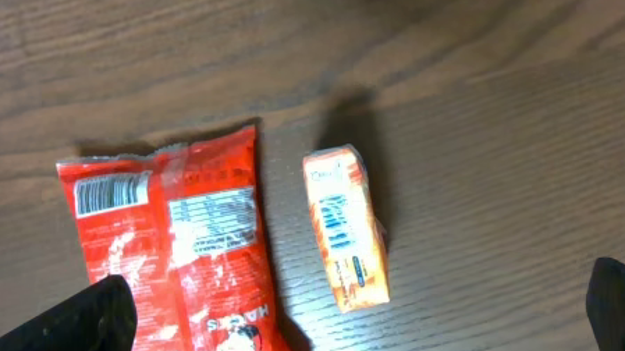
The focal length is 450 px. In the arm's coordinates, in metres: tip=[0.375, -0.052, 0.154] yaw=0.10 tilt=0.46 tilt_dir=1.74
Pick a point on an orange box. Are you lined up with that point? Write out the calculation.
Orange box: at (343, 217)
Where the gripper would land: (359, 225)
Gap right in the picture ≈ -0.007 m
Gap up in the picture ≈ 0.003 m
Picture right, in the arm's axes = (cos(yaw), sin(yaw)) = (cos(0.10), sin(0.10)) = (0.995, 0.100)
Picture up, in the arm's axes = (-sin(yaw), cos(yaw)) = (-0.100, 0.995)
Move = gap right × picture right + gap up × picture up = -0.007 × (0.995, 0.100) + 0.003 × (-0.100, 0.995) = (-0.007, 0.002) m
Goal = tip + move = (0.375, -0.052) + (-0.007, 0.002) = (0.368, -0.050) m
Distance to move = √((-0.007)² + 0.002²) = 0.007 m
Lined up (within 0.02 m)? 0.007 < 0.02, so yes
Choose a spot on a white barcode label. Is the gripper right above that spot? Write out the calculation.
White barcode label: at (107, 192)
Where the gripper would land: (359, 225)
Gap right in the picture ≈ -0.132 m
Gap up in the picture ≈ 0.011 m
Picture right, in the arm's axes = (cos(yaw), sin(yaw)) = (cos(0.10), sin(0.10)) = (0.995, 0.100)
Picture up, in the arm's axes = (-sin(yaw), cos(yaw)) = (-0.100, 0.995)
Move = gap right × picture right + gap up × picture up = -0.132 × (0.995, 0.100) + 0.011 × (-0.100, 0.995) = (-0.132, -0.002) m
Goal = tip + move = (0.375, -0.052) + (-0.132, -0.002) = (0.243, -0.054) m
Distance to move = √((-0.132)² + (-0.002)²) = 0.132 m
Lined up (within 0.02 m)? 0.132 ≥ 0.02, so no
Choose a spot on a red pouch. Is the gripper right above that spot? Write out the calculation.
Red pouch: at (163, 206)
Where the gripper would land: (359, 225)
Gap right in the picture ≈ -0.101 m
Gap up in the picture ≈ 0.004 m
Picture right, in the arm's axes = (cos(yaw), sin(yaw)) = (cos(0.10), sin(0.10)) = (0.995, 0.100)
Picture up, in the arm's axes = (-sin(yaw), cos(yaw)) = (-0.100, 0.995)
Move = gap right × picture right + gap up × picture up = -0.101 × (0.995, 0.100) + 0.004 × (-0.100, 0.995) = (-0.101, -0.006) m
Goal = tip + move = (0.375, -0.052) + (-0.101, -0.006) = (0.274, -0.058) m
Distance to move = √((-0.101)² + (-0.006)²) = 0.101 m
Lined up (within 0.02 m)? 0.101 ≥ 0.02, so no
